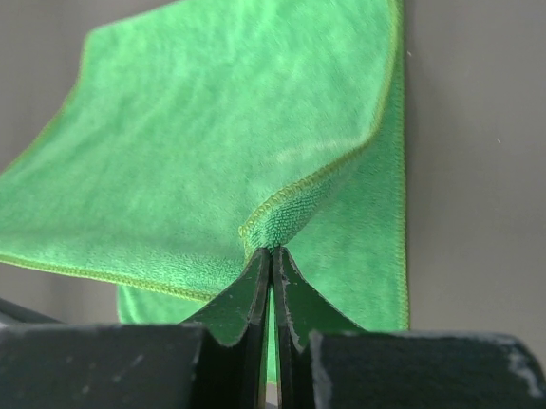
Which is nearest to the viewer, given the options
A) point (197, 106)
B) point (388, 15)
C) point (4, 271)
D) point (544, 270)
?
point (544, 270)

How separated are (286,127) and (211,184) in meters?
0.067

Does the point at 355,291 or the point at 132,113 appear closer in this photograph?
the point at 355,291

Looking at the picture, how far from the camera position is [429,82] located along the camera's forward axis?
217 mm

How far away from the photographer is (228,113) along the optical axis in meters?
0.287

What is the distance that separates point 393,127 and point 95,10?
1.171 ft

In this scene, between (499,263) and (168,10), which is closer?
(499,263)

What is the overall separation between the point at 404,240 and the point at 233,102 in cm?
16.1

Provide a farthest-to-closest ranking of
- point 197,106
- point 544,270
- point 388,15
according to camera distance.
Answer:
point 197,106 → point 388,15 → point 544,270

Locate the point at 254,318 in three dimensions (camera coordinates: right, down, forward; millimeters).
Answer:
(-4, 25, 80)

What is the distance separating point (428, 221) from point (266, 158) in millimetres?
114

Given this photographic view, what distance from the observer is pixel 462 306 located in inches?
8.36

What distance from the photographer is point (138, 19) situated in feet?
1.189

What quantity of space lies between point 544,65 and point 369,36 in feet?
0.324

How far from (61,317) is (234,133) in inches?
14.39

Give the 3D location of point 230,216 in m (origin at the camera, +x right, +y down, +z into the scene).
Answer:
(-0.028, 0.008, 0.245)

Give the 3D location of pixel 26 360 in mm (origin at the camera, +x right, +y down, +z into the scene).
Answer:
(-21, 13, 32)

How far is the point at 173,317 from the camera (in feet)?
1.148

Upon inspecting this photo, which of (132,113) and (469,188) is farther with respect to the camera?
(132,113)

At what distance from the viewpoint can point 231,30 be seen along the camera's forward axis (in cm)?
29.7

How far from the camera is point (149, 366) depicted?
0.032m

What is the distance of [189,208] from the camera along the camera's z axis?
0.865 ft

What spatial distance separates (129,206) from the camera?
0.918ft
